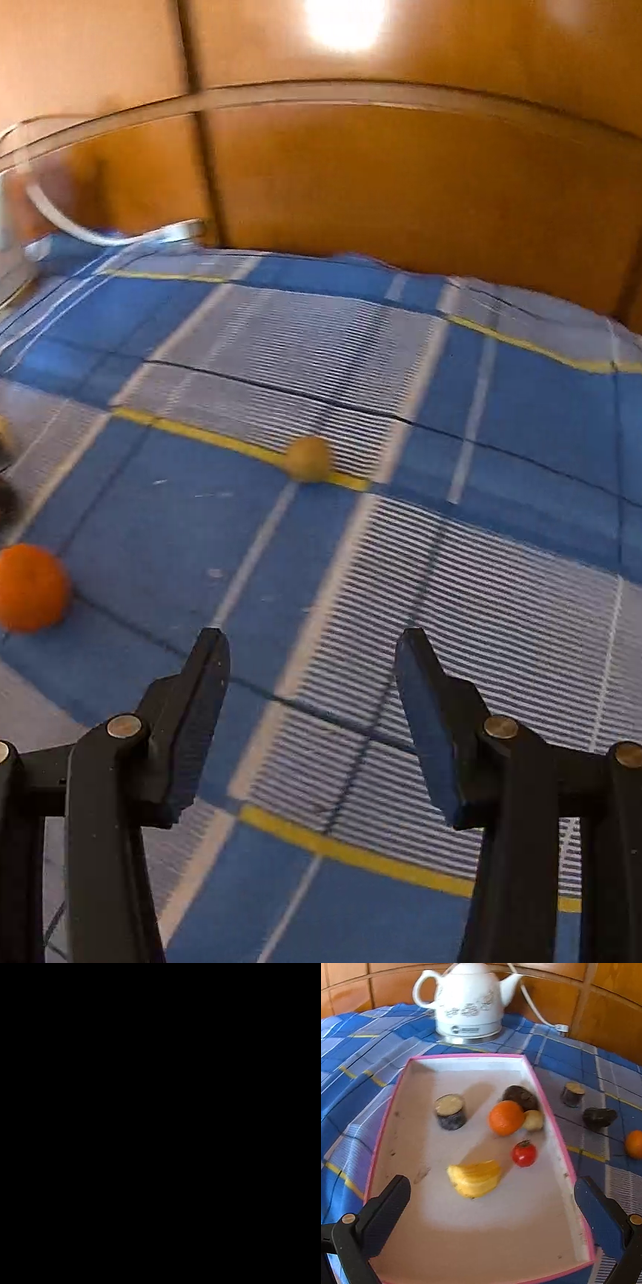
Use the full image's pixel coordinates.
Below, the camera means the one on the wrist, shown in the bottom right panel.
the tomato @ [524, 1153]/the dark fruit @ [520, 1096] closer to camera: the tomato
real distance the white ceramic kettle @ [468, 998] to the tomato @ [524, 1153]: 30.2 centimeters
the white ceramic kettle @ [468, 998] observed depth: 32.0 centimeters
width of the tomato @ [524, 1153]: 2.6 centimeters
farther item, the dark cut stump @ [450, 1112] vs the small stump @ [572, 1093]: the small stump
